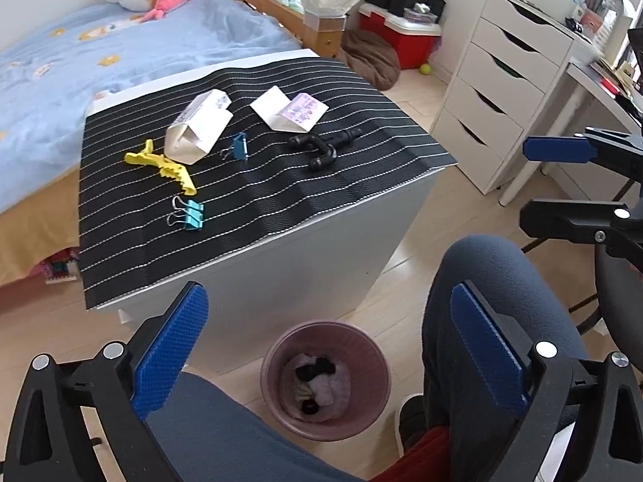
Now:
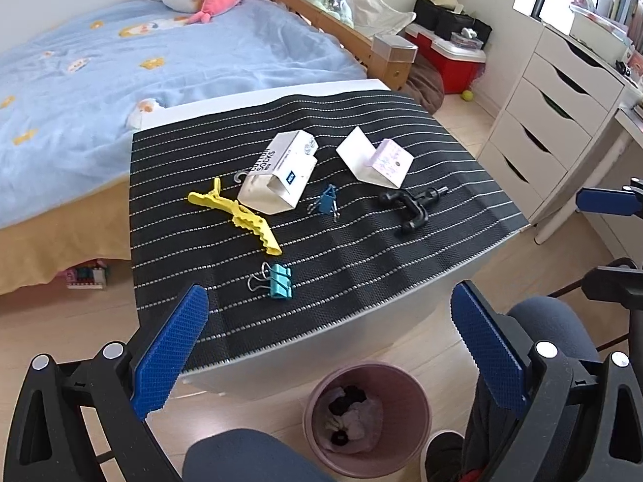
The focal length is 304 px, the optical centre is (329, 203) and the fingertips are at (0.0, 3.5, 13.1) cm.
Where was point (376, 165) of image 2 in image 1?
[286, 114]
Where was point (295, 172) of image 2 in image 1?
[208, 123]
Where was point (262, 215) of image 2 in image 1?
[184, 165]
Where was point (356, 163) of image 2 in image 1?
[271, 115]
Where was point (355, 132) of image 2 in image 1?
[272, 90]
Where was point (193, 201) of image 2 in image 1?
[129, 161]
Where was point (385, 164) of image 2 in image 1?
[296, 112]
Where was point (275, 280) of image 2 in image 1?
[188, 214]
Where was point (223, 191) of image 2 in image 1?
[155, 150]
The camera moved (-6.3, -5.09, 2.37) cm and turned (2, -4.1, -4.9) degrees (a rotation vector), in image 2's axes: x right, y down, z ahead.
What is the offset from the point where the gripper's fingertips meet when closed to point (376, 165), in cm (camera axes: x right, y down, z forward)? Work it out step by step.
Same point in image 1: (286, 114)
Lens distortion: small
Corrected for the turn = (286, 114) rotated by (-2, 4.1, 4.9) degrees = (315, 124)
Disparity in x = 315 − 376 = -61 px
Pixels from centre = 315 − 329 = -14 px
Depth = (focal length × move right − pixels from centre × move ahead) / disparity = (304 × (-6.3) − (-14) × 2.37) / (-61) = (-1915.2 − (-33.18)) / (-61) = -1882.02 / (-61) = 30.9 cm
Right of the camera = (x − centre x) × depth / focal length = (376 − 329) × 30.9 / 304 = 4.8 cm
Down from the camera = (y − centre y) × depth / focal length = (165 − 203) × 30.9 / 304 = -3.9 cm
From the fingertips = (right, down, depth) − fingertips = (4.8, -3.9, 30.9) − (0.0, 3.5, 13.1) = (4.8, -7.4, 17.8) cm
Would closing now pinch that exact spot? no
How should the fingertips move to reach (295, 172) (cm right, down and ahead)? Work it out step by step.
Same point in image 1: (208, 123)
Lens distortion: too large to triangulate
Depth by eye ≈ 25.5 cm
Right of the camera = (x − centre x) × depth / focal length = (295 − 329) × 25.5 / 304 = -2.9 cm
Down from the camera = (y − centre y) × depth / focal length = (172 − 203) × 25.5 / 304 = -2.6 cm
From the fingertips = (right, down, depth) − fingertips = (-2.9, -2.6, 25.5) − (0.0, 3.5, 13.1) = (-2.9, -6.1, 12.4) cm
Would closing now pinch that exact spot? no
